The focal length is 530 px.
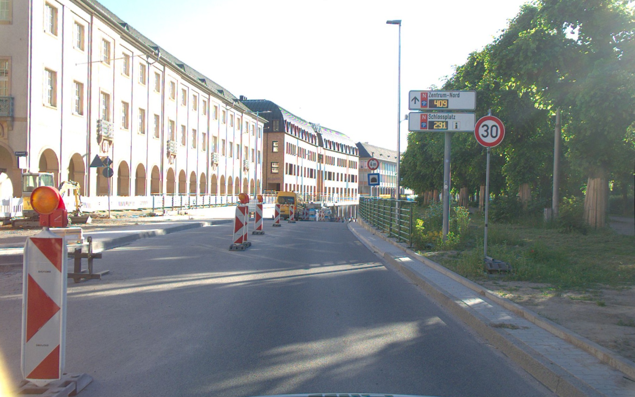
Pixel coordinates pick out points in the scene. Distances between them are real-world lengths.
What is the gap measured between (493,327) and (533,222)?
62.8ft

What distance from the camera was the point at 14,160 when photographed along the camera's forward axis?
32.6m

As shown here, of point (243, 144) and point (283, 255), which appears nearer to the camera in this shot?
point (283, 255)

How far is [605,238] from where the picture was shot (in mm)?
17309

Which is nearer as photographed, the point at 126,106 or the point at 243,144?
the point at 126,106

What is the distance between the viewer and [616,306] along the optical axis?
698cm

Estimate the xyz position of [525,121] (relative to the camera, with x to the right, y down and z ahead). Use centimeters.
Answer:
(939, -327, 2478)

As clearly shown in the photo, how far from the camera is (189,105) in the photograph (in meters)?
57.4

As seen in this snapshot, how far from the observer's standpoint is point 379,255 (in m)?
14.7

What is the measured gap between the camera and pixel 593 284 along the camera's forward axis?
883 centimetres

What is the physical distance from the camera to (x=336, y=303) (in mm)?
7795

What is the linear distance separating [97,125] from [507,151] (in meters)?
26.9

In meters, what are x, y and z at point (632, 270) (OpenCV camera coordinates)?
(5.92, 1.37, 10.22)

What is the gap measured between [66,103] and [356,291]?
98.2 feet

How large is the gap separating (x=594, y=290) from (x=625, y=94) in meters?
10.1

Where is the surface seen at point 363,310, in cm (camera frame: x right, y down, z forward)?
(57, 153, 745)

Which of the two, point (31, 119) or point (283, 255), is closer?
point (283, 255)

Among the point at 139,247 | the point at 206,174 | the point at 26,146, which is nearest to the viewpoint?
the point at 139,247

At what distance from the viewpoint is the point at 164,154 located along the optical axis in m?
50.2

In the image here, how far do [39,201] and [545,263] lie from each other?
22005 mm

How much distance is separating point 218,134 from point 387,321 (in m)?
63.2

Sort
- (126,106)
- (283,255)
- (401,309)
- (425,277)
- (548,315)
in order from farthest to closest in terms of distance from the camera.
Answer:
(126,106) > (283,255) > (425,277) > (401,309) > (548,315)

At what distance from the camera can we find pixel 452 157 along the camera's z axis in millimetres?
32408
